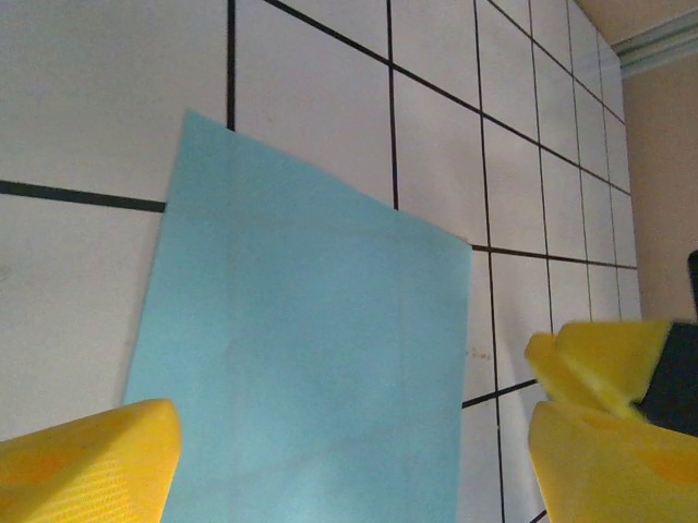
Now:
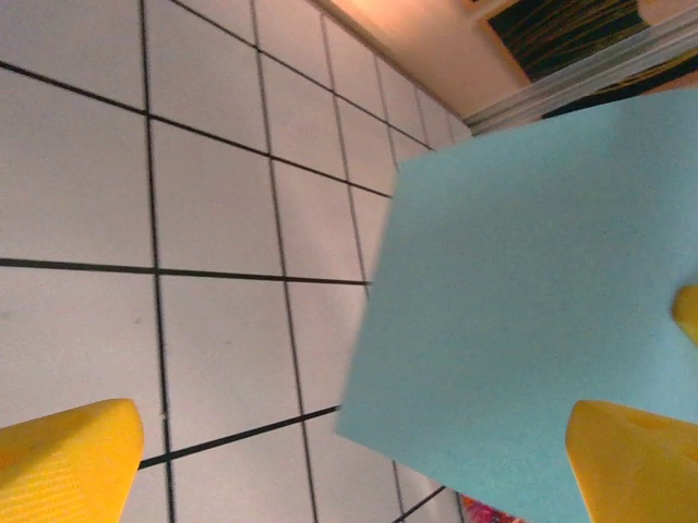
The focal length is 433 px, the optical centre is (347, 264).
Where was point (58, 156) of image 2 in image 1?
[95, 25]
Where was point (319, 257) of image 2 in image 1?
[439, 211]
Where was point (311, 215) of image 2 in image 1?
[435, 152]
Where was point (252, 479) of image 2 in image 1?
[337, 508]
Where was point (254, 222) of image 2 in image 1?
[365, 156]
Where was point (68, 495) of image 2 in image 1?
on the gripper
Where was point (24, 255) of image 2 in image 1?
[36, 178]
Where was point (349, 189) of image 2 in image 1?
[482, 121]
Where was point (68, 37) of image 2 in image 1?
out of view
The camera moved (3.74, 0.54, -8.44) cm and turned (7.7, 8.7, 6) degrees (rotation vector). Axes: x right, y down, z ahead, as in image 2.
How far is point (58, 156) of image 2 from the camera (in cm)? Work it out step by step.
Match in image 1: (95, 25)
Lens distortion: small
Without the rotation = (95, 25) rotated by (-7.7, -8.7, -6) degrees = (-5, 106)
Disparity in x = -5 - 58 = -63 px
Pixels from centre = -5 - 347 = -352 px
Depth = (focal length * move right - pixels from centre * move ahead) / disparity = (433 * 3.74 - (-352) * (-8.44)) / (-63) = (1619.42 - 2970.88) / (-63) = -1351.46 / (-63) = 21.5 cm
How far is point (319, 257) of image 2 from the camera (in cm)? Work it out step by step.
Match in image 1: (439, 211)
Lens distortion: small
Without the rotation = (439, 211) rotated by (-7.7, -8.7, -6) degrees = (369, 264)
Disparity in x = 369 - 319 = 50 px
Pixels from centre = 369 - 347 = 22 px
Depth = (focal length * move right - pixels from centre * move ahead) / disparity = (433 * 3.74 - 22 * (-8.44)) / 50 = (1619.42 - (-185.68)) / 50 = 1805.1 / 50 = 36.1 cm
